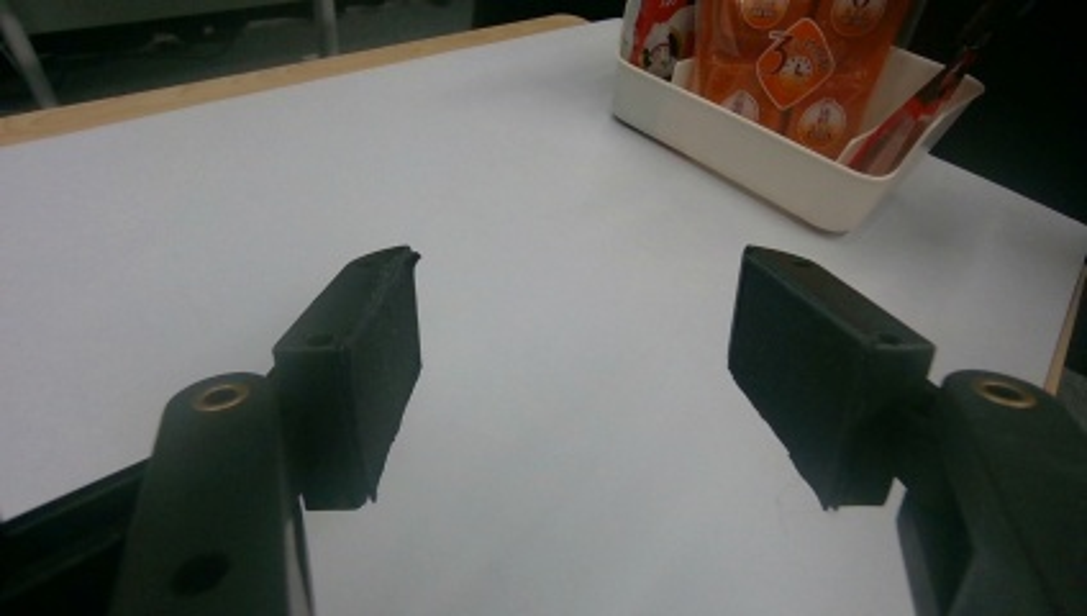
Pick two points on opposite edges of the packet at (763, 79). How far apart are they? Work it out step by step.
Actual size ≈ 13.1 cm
Edge pixels: (696, 79), (875, 79)
Size in pixels = 875 - 696 = 179 px
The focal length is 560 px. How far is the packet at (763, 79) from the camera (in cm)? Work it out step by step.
Depth = focal length × actual size / size in pixels = 560 × 13.1 / 179 = 41.0 cm
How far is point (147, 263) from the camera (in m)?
0.274
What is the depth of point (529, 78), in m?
0.506
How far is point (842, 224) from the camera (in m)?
0.377
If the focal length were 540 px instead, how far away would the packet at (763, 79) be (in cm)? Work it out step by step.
Depth = focal length × actual size / size in pixels = 540 × 13.1 / 179 = 39.5 cm
